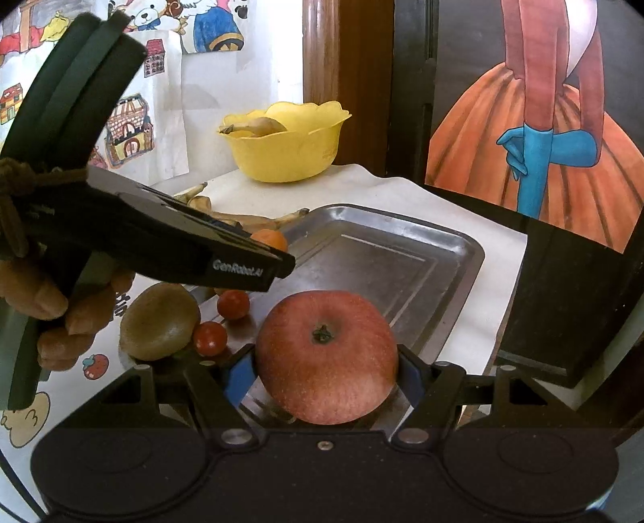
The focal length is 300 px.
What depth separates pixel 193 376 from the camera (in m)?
0.080

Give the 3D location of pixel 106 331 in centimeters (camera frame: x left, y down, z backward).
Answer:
(19.7, 4.9, -21.5)

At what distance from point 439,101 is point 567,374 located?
969mm

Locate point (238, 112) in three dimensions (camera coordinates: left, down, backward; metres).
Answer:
(0.163, -0.310, -0.488)

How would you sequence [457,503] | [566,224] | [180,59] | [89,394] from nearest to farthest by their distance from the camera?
[457,503] → [89,394] → [180,59] → [566,224]

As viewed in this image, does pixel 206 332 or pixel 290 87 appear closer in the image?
pixel 206 332

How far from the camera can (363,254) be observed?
0.994 ft

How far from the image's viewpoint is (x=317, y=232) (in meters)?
0.338

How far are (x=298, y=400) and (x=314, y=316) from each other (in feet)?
0.115

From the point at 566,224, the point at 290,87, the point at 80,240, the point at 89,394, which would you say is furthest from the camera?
the point at 566,224

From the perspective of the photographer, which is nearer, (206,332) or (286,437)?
(286,437)

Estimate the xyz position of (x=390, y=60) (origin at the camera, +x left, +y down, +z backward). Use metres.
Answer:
(-0.151, -0.501, -0.554)

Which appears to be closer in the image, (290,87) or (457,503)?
(457,503)

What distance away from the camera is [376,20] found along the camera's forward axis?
1.481ft

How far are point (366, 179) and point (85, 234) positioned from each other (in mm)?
452

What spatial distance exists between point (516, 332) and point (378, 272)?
30.99 inches

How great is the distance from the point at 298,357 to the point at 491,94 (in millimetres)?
690

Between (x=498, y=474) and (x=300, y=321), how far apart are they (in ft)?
0.311

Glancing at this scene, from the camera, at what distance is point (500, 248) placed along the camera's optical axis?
0.325 metres

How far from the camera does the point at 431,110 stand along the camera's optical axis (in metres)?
0.591

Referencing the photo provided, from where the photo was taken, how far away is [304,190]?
43.9 centimetres

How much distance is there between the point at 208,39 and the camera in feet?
1.178

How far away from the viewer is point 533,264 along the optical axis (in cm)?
66.6
